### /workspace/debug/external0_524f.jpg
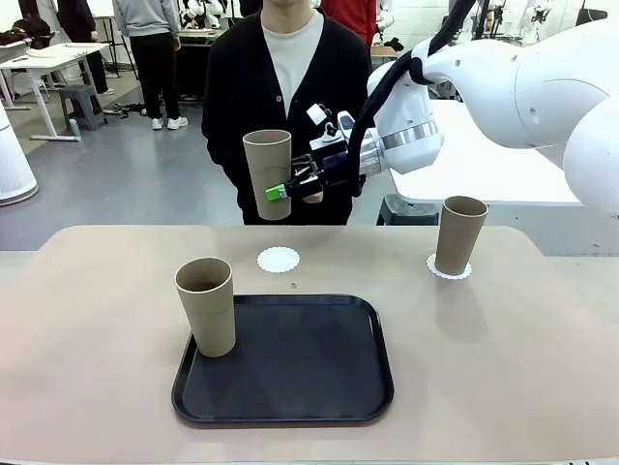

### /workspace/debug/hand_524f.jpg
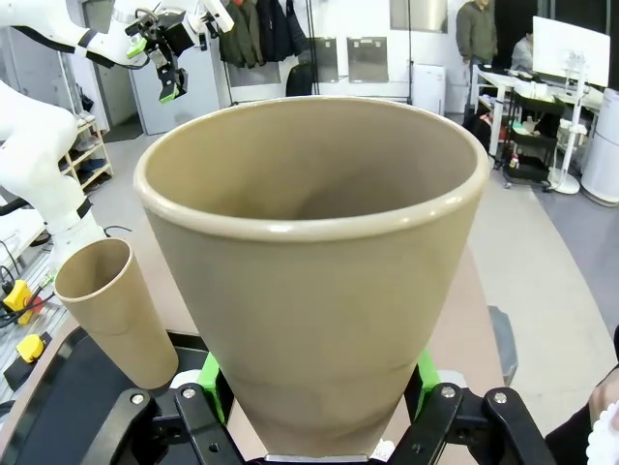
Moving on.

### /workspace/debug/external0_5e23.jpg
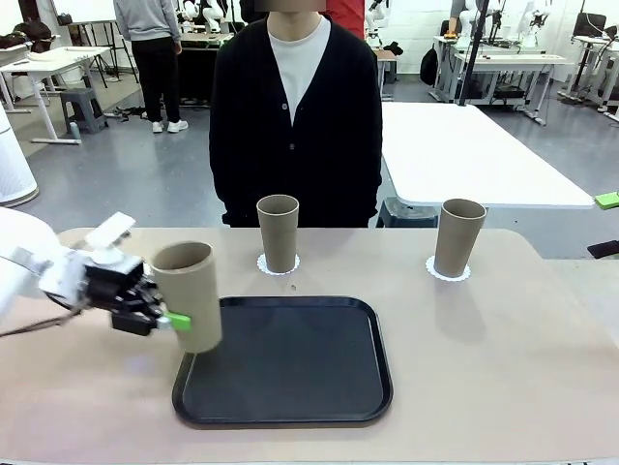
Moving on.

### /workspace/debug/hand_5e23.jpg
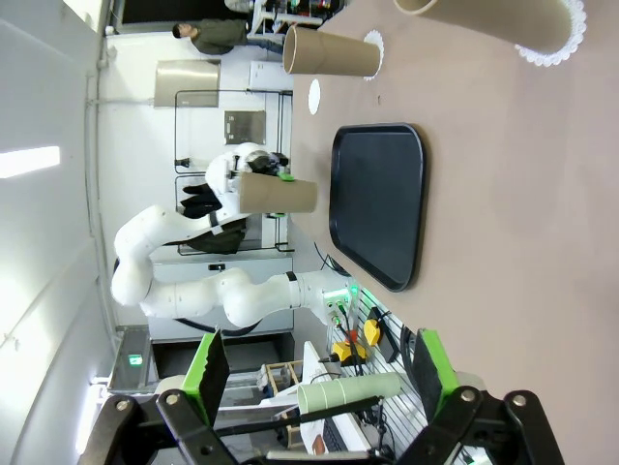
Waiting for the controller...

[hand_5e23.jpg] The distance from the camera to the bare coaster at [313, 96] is 0.90 metres.
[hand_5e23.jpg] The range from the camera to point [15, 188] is 1.85 metres.
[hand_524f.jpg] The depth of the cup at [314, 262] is 0.06 metres.
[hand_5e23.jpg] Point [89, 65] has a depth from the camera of 3.07 metres.
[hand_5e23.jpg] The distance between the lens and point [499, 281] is 0.35 metres.
